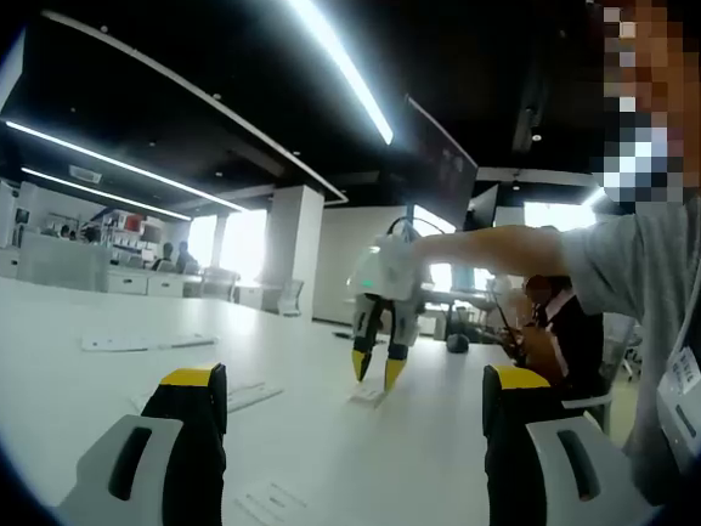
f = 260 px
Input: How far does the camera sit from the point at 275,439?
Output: 19 cm
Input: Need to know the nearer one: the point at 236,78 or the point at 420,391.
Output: The point at 420,391
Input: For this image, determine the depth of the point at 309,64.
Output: 199 cm
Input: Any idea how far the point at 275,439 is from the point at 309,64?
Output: 282 cm
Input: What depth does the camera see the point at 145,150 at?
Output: 293 cm
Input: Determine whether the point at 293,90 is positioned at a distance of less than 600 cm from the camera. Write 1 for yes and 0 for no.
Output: 1
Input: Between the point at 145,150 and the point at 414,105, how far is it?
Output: 440 cm
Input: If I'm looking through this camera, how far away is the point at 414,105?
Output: 83 cm
